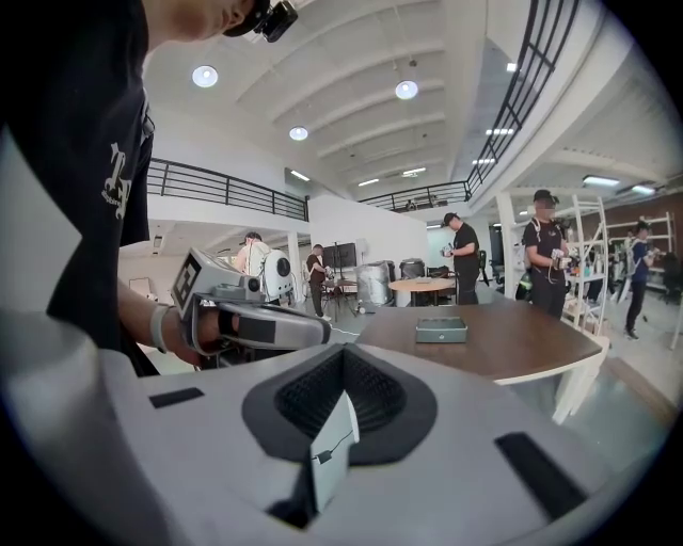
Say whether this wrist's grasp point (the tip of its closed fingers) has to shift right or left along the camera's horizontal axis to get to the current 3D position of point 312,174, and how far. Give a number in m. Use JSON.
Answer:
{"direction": "left", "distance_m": 1.329}

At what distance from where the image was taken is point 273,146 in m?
4.459

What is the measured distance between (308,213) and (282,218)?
1.292 m

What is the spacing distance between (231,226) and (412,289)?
417.0 cm

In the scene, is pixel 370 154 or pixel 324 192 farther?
pixel 324 192

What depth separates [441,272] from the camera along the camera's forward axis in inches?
130.95

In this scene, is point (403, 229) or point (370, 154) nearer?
point (403, 229)

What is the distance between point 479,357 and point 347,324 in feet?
8.292

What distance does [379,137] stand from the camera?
518.6 centimetres

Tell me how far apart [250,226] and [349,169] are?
5.823 m

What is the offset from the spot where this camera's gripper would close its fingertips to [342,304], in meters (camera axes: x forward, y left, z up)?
(4.295, 0.037, -0.952)

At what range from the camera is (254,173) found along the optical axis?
3998 millimetres

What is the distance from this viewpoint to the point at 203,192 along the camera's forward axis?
8.938 ft

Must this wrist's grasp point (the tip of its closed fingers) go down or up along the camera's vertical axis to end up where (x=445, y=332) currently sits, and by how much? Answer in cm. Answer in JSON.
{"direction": "down", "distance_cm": 24.2}

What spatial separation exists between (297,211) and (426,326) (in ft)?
19.704

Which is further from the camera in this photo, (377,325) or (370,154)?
(370,154)

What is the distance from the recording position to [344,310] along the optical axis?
3.767 metres

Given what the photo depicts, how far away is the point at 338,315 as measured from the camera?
11.434 feet

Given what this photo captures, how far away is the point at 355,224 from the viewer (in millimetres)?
4908

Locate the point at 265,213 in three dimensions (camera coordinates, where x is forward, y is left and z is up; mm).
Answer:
(4142, 2199, 1531)

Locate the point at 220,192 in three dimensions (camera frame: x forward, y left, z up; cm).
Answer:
(314.0, 298.8, 184.2)

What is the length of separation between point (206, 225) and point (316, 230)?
3.467m

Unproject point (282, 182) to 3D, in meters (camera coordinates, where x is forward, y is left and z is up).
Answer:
(4.967, 2.104, 2.935)

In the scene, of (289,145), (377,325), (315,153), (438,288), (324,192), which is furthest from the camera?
(324,192)

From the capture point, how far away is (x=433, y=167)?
674.1 cm

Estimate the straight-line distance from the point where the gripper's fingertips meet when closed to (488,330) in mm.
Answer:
968

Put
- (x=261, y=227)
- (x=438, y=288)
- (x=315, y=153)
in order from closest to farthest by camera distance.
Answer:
(x=438, y=288) < (x=261, y=227) < (x=315, y=153)
